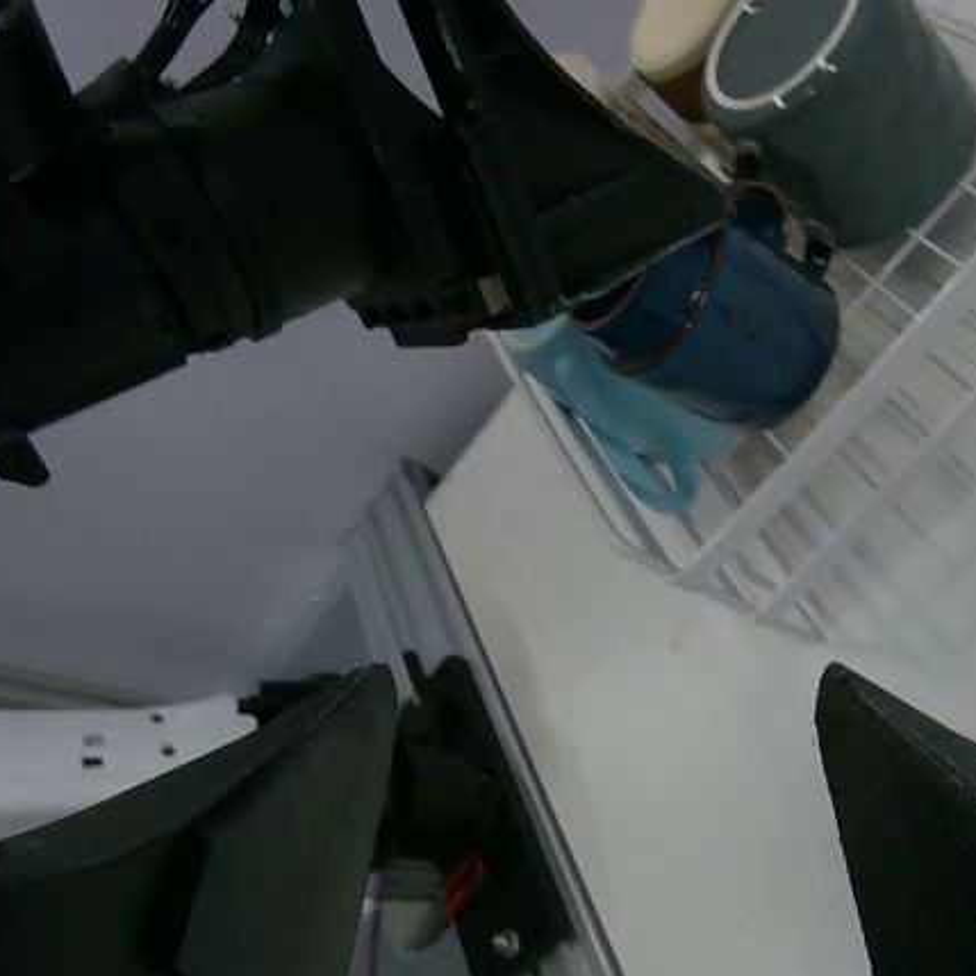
**Question:** Along the approach axis, how far is the light blue cup ahead of the jaws?
**Answer:** 0.209 meters

**Question:** For the light blue cup, what's the left/right correction for the gripper?
**Answer:** right: 0.016 meters

